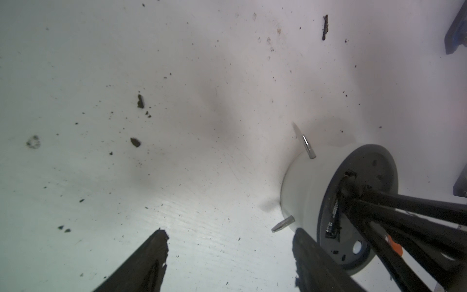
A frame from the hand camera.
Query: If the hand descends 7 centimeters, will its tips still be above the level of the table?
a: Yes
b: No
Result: b
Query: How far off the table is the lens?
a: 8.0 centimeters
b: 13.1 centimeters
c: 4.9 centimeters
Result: b
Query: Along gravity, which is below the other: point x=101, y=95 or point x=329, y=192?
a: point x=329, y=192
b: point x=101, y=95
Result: b
